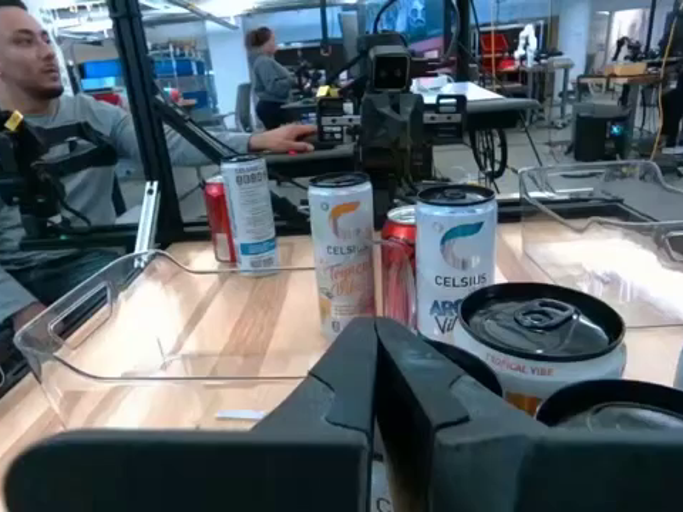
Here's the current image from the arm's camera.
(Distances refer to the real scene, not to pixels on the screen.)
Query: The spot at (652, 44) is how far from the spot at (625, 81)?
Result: Approximately 37.1 cm.
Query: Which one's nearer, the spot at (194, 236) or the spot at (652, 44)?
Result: Should be the spot at (194, 236).
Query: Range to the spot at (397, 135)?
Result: Approximately 53.1 cm.
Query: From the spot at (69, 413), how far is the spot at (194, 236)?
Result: The distance is about 45.9 cm.
